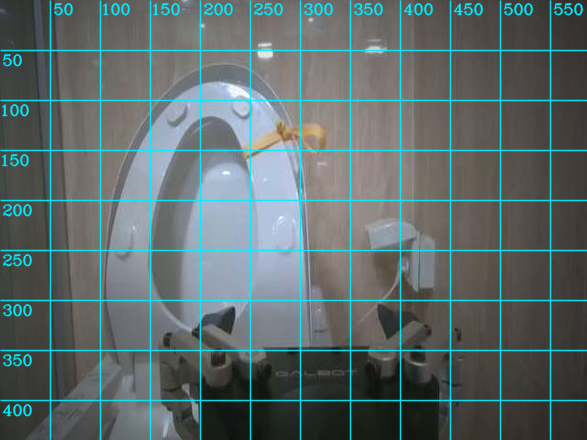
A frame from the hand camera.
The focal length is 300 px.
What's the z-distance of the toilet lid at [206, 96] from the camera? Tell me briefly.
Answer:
It's 53.7 centimeters away.
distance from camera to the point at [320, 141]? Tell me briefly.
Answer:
Its depth is about 46.0 centimeters.
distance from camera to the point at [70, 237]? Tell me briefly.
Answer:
That's 89.1 centimeters.
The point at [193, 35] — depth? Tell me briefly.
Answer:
84.4 centimeters, roughly.
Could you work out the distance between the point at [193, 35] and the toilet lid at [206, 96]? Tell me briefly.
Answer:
The distance is about 40.8 centimeters.
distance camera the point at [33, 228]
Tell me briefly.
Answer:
The point at [33, 228] sits about 82.9 centimeters away.
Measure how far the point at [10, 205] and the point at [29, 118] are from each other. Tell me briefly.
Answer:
roughly 18.9 centimeters
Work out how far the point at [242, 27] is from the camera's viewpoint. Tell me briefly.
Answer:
That's 82.8 centimeters.
